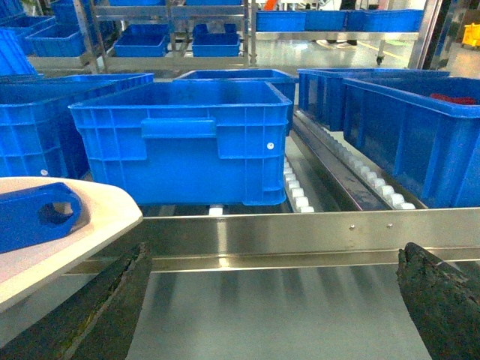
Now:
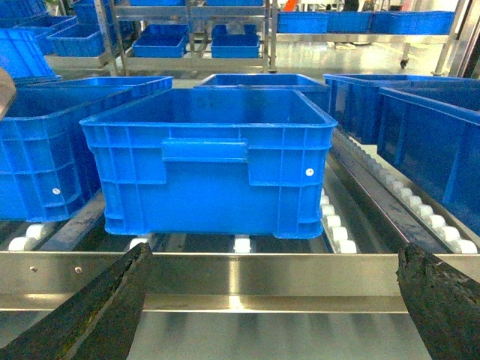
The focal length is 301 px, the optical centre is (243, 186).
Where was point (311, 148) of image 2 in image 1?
[270, 124]
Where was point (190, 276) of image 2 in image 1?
[169, 238]
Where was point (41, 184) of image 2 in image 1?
[30, 166]
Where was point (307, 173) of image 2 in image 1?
[268, 147]
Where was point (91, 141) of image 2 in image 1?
[79, 123]
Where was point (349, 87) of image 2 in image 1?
[318, 79]
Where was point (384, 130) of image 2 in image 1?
[348, 117]
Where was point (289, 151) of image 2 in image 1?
[251, 127]
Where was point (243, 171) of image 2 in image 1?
[213, 146]
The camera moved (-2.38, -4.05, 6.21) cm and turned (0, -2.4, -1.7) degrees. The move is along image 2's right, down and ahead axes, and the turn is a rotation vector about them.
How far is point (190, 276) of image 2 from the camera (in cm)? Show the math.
In image 1: (169, 238)
Lens distortion: small
Without the rotation = (169, 238) rotated by (0, 2.4, 1.7) degrees = (181, 235)
Disparity in y = 235 - 276 = -41 px
Pixels from centre = 235 - 186 = 49 px
Depth = (focal length * move down - pixels from centre * move ahead) / disparity = (301 * (-4.05) - 49 * 6.21) / (-41) = (-1219.05 - 304.29) / (-41) = -1523.34 / (-41) = 37.2 cm
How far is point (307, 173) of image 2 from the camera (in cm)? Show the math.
In image 1: (268, 147)
Lens distortion: small
Without the rotation = (268, 147) rotated by (0, 2.4, 1.7) degrees = (282, 148)
Disparity in x = 282 - 307 = -25 px
Pixels from centre = 282 - 243 = 39 px
Depth = (focal length * move right - pixels from centre * move ahead) / disparity = (301 * (-2.38) - 39 * 6.21) / (-25) = (-716.38 - 242.19) / (-25) = -958.57 / (-25) = 38.3 cm
